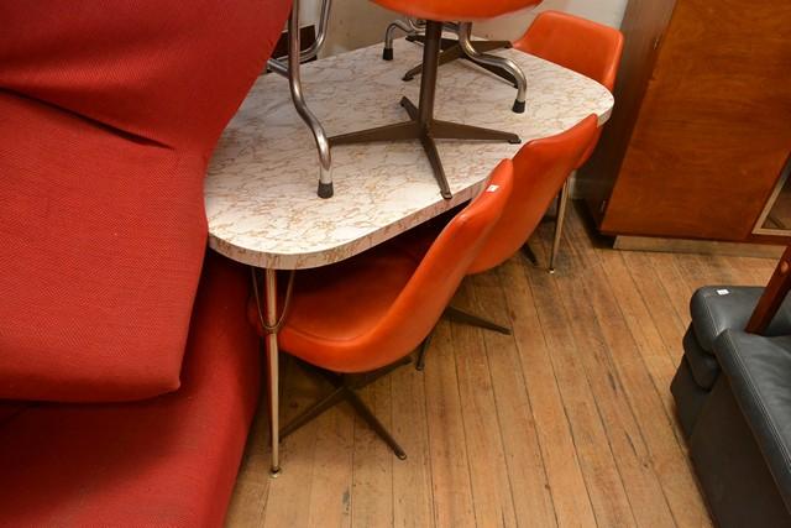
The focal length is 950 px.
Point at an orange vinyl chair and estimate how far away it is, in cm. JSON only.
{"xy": [380, 306], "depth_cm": 251.0}
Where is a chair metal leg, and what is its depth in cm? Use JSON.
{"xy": [424, 118], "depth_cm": 257.4}
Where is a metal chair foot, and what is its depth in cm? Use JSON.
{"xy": [473, 320], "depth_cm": 322.1}
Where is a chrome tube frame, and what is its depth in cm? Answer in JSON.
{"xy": [273, 367], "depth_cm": 245.9}
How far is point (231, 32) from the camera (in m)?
2.139
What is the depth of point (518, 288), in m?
3.451
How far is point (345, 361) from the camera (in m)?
2.376
